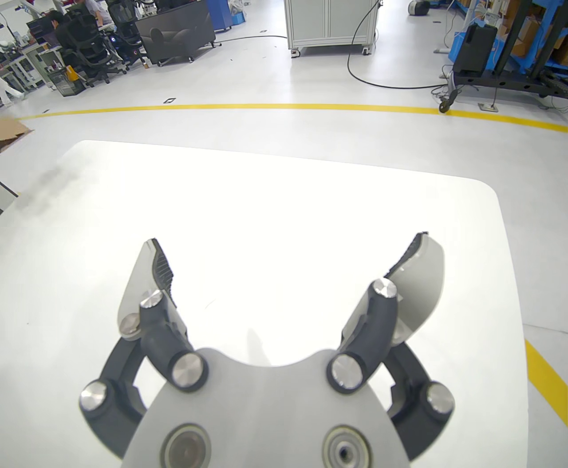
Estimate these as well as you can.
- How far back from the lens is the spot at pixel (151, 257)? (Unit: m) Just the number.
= 0.10
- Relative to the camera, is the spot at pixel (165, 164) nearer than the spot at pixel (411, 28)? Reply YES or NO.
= YES
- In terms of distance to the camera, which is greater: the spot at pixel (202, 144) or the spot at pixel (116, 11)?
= spot at pixel (116, 11)
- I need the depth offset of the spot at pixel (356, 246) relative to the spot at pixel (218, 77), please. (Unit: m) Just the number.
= -2.10
